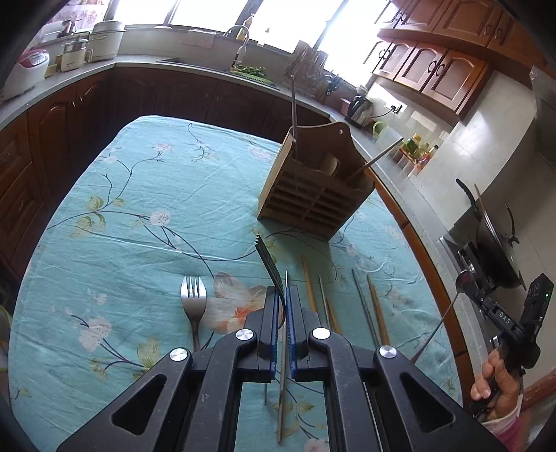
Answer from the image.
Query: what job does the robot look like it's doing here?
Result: Sorting or putting away kitchen utensils
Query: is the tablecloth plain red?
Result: No, it's light blue with a floral pattern.
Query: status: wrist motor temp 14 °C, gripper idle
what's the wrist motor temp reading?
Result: The wrist motor temp is 14 °C.
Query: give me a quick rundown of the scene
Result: It's a kitchen with dark wood cabinets and a counter running around a table with a floral cloth. A brown knife-block-like holder stands toward the back of the table, with a fork and various long thin utensils lying in front of it. A dark gripper reaches in from the bottom, and a hand or gripper at the right holds a thin dark tool.
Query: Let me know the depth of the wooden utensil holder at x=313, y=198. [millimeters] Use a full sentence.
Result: The distance from the camera to the wooden utensil holder at x=313, y=198 is 352 mm.
